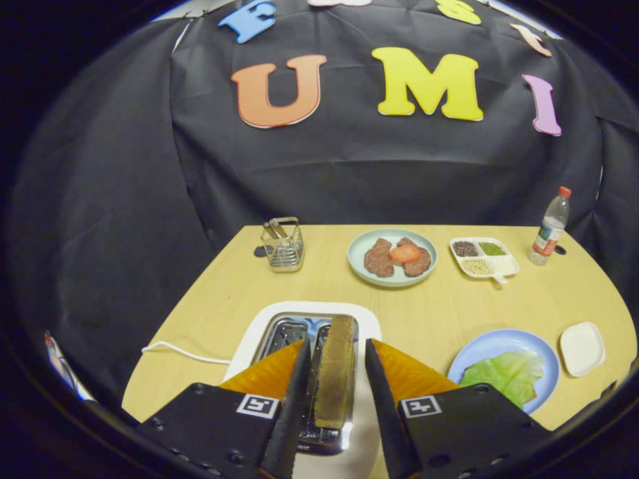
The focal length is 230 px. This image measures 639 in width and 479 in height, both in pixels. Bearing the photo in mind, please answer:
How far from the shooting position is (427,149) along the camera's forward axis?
0.621 meters

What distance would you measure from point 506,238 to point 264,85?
0.958 meters

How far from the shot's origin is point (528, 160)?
1.701ft

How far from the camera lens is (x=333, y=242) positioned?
61.4 centimetres

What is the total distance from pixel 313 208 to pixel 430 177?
0.421 meters

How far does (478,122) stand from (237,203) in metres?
0.932

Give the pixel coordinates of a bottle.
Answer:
(549, 227)

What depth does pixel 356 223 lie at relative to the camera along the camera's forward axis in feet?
2.631

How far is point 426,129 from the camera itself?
1.922ft

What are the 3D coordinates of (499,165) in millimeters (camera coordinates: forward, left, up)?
(573, -629, 314)

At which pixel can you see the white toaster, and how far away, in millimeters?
(263,329), 174 millimeters

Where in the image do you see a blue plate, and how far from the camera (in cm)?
(497, 340), 24.4 cm

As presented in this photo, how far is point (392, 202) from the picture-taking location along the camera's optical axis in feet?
2.423

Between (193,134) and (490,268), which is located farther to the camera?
(193,134)

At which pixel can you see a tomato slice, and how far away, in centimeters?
(408, 253), 48.8 centimeters

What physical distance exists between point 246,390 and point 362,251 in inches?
19.10

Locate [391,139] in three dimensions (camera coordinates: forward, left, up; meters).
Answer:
(0.628, -0.218, 0.365)

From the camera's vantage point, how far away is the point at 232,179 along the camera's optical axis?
74.9 cm

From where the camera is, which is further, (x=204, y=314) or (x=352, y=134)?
(x=352, y=134)

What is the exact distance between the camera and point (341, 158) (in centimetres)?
68.4

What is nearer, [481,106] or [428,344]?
[428,344]

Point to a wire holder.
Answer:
(284, 245)

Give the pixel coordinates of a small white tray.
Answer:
(582, 346)
